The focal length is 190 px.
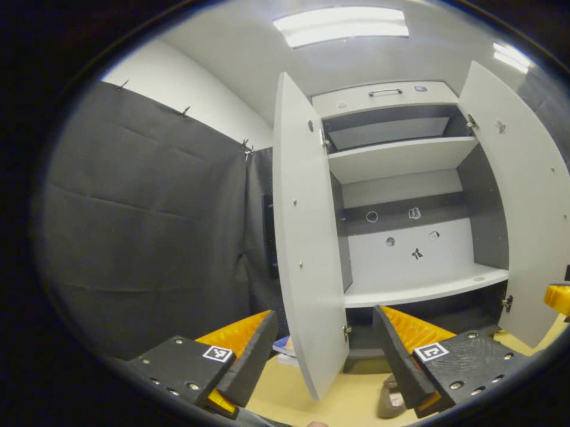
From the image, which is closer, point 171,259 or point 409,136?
point 409,136

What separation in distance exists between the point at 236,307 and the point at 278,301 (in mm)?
263

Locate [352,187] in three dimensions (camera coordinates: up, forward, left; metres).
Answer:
(0.116, 0.696, -0.261)

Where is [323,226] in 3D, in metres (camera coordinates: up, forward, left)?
(-0.030, 0.380, -0.079)

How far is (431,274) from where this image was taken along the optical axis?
49.8 centimetres

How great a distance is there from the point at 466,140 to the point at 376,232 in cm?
48.6

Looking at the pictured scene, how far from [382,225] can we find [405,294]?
31.4 centimetres

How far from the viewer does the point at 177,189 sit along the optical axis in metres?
0.93

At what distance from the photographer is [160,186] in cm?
83.6

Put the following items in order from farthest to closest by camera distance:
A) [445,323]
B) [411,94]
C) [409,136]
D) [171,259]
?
[171,259] > [409,136] > [411,94] > [445,323]

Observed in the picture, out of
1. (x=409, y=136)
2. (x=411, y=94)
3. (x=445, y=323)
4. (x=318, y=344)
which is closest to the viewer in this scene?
(x=318, y=344)

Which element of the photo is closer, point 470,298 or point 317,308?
point 317,308

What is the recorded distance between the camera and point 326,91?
1.879 ft

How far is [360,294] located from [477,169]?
59.0cm

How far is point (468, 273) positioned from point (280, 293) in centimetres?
97.9

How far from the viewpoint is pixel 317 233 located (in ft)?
1.11

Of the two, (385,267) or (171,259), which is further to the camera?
(171,259)

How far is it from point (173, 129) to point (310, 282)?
4.114ft

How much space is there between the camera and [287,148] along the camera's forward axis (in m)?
0.29

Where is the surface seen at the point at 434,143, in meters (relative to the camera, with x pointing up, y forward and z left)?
(0.230, 0.374, -0.407)

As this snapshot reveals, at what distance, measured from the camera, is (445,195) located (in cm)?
51.7

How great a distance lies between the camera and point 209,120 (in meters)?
1.62

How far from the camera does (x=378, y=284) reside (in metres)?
0.58
